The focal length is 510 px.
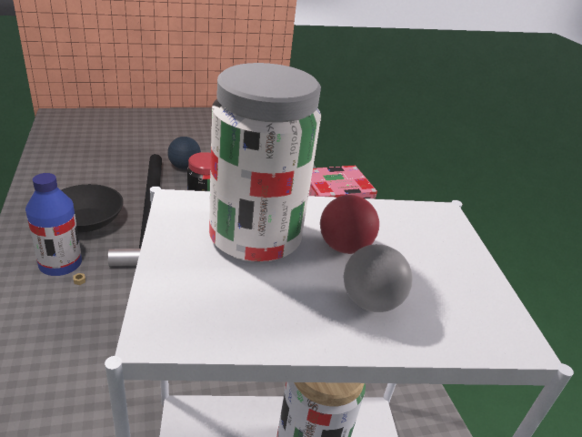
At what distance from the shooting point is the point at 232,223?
0.335 meters

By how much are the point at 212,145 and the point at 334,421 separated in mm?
270

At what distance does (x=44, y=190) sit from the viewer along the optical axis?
0.668 meters

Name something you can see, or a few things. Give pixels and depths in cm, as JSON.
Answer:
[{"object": "jar", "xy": [262, 159], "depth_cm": 30.3}, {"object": "bottle", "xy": [53, 228], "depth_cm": 68.7}, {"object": "ball", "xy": [182, 151], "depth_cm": 98.1}]

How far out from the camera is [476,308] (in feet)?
1.130

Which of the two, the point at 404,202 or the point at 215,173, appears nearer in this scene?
the point at 215,173

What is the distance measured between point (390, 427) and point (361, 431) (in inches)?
1.38

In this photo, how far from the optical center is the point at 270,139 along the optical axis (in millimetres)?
296

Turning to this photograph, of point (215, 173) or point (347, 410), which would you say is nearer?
point (215, 173)

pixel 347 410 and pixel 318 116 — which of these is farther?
pixel 347 410

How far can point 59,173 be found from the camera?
96.2 centimetres

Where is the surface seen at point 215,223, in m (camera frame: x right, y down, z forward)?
(-0.053, 0.003, 0.348)

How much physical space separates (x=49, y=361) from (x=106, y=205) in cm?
33.2

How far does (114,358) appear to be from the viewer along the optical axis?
275 mm

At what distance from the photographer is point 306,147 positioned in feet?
1.024

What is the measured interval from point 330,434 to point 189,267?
0.728 feet

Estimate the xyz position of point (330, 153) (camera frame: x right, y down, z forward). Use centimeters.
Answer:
(22.4, -37.2, 290.4)

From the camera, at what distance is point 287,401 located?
1.525 ft
